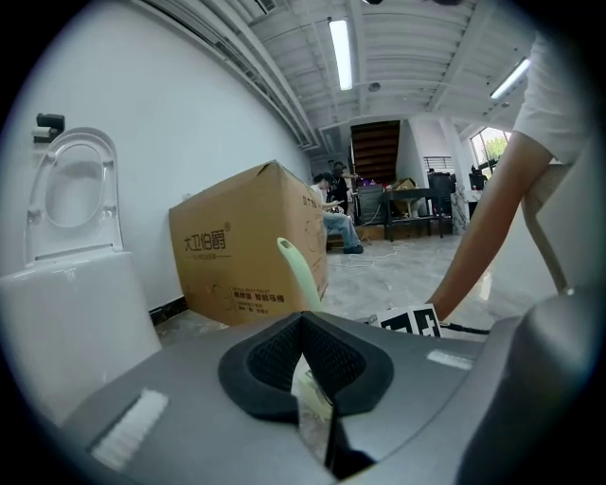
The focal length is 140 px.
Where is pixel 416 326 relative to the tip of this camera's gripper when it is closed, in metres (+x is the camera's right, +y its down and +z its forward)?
(0.132, 0.050, 0.023)

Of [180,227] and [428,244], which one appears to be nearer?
[180,227]

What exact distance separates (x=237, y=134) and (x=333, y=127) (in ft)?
7.972

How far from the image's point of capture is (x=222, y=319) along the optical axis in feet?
1.980

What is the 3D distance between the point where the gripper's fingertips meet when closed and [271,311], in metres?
0.447

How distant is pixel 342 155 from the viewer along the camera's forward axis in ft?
13.357

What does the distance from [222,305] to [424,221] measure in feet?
10.360

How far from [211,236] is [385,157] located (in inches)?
177.66

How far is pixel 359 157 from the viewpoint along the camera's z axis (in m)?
3.472

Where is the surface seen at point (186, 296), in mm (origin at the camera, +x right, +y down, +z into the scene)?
(-731, 338, 723)

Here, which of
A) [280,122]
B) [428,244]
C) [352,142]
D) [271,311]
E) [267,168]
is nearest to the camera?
[267,168]

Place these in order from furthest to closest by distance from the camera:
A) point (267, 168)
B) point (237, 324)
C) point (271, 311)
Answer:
1. point (237, 324)
2. point (271, 311)
3. point (267, 168)

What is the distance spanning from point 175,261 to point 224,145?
1105 millimetres

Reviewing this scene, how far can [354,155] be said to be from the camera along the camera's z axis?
344.0 centimetres

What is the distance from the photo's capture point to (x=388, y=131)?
8.745ft

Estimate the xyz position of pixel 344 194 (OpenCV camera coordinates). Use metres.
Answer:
(0.942, -1.075, 3.058)

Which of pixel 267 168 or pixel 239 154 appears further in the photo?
pixel 239 154

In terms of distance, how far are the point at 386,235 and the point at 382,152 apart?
2.448 meters

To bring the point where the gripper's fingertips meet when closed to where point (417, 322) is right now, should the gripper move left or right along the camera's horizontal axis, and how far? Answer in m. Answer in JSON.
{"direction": "right", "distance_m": 0.135}

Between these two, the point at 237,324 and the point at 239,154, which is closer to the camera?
the point at 237,324

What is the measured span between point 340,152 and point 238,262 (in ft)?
15.467

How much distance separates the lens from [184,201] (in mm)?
597

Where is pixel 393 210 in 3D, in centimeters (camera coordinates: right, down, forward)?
(175.5, -61.0, 245.3)

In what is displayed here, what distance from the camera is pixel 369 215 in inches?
106.92

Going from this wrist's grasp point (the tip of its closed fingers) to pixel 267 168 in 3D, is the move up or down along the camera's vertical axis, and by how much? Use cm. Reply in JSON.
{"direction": "up", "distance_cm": 29.0}

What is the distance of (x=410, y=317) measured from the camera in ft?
0.474

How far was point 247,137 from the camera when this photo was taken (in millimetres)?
1399
